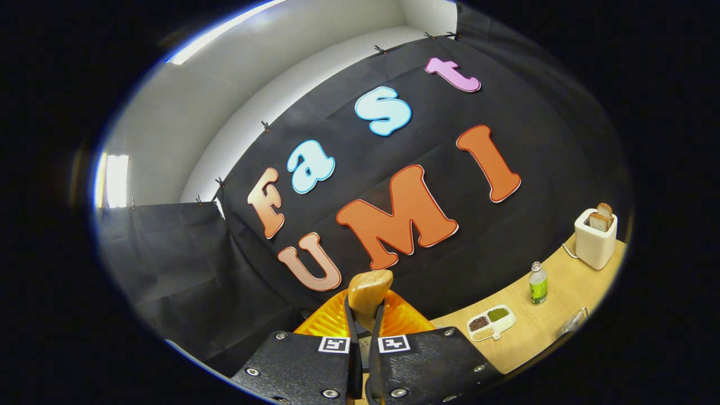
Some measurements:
Prompt: Estimate how far the surface at (256,87) lies from the surface at (225,259) in the physical scene.
A: 59.0 centimetres B: 526.2 centimetres C: 122.4 centimetres D: 253.7 centimetres
Response: C

Prompt: Estimate how far the surface at (431,104) lies from the surface at (426,176) in the physical scene.
A: 32.6 centimetres B: 101.1 centimetres C: 69.3 centimetres D: 47.6 centimetres
Response: A

Prompt: Estimate how far the surface at (344,333) lies from the surface at (449,314) in the physical scene.
A: 80.5 centimetres B: 52.6 centimetres
Response: A

Prompt: Range to the surface at (449,314)?
A: 59.4 centimetres B: 106.6 centimetres
Response: A

Prompt: which is deeper the surface at (225,259) or the surface at (359,288)
A: the surface at (225,259) B: the surface at (359,288)
Response: A

Prompt: Which sits in front relative to the camera, the surface at (344,333) or the surface at (256,87)?
A: the surface at (344,333) B: the surface at (256,87)
Response: A

Prompt: Depth to the surface at (426,176), please.
A: 243.6 centimetres B: 118.7 centimetres C: 57.8 centimetres D: 500.0 centimetres
Response: C

Prompt: Determine whether the surface at (431,104) is located at a distance greater than 80 centimetres from the camera.
A: No B: Yes
Response: A

